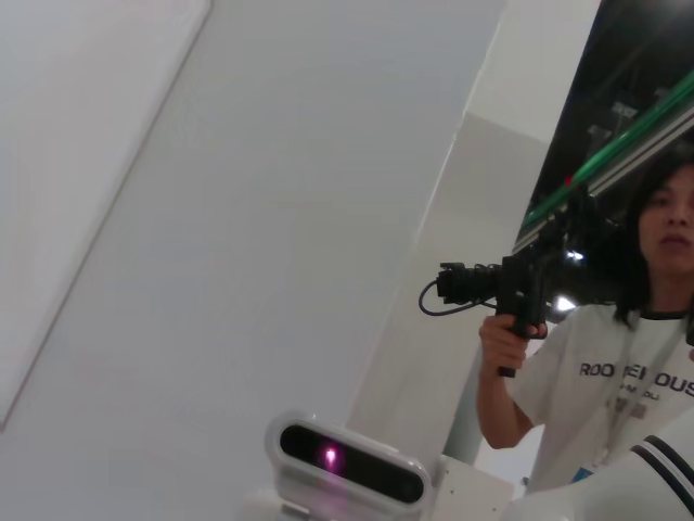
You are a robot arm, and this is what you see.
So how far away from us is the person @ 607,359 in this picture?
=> 1.12 m
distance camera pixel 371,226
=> 0.90 m
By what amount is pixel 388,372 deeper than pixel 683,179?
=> 0.87 m
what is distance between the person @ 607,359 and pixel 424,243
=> 0.93 m
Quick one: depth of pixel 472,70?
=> 0.95 m
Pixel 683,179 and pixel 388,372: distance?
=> 1.06 m
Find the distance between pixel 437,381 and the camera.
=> 1.92 m
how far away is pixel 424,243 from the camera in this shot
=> 2.00 m
